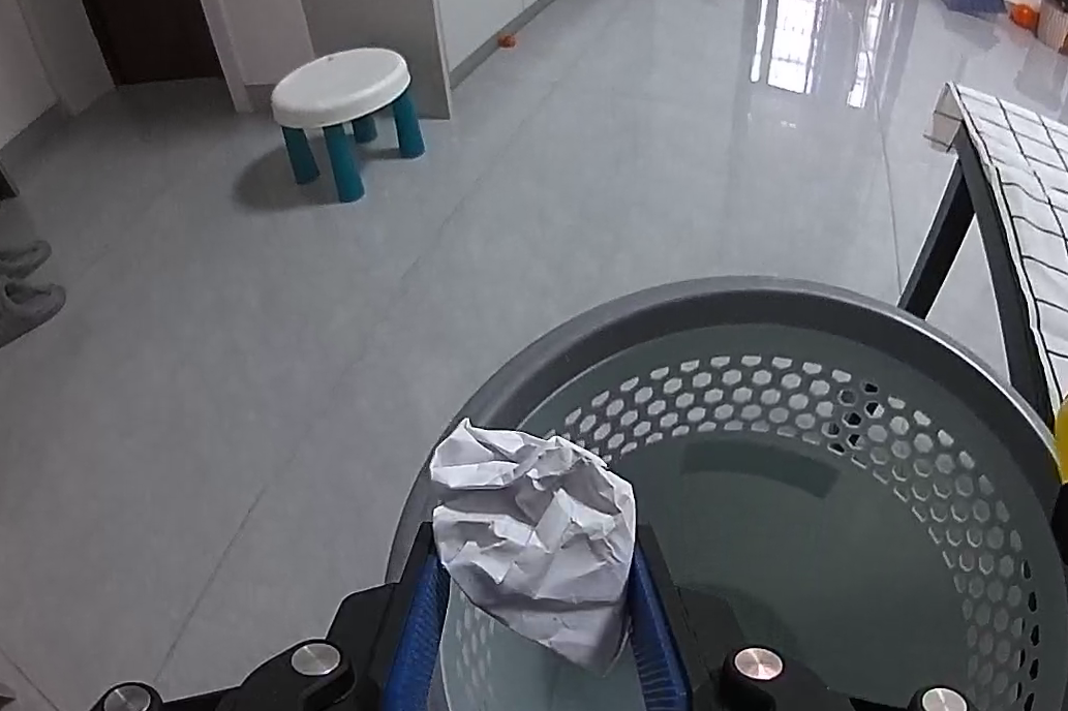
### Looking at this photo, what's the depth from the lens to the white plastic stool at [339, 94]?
Maybe 95.4 cm.

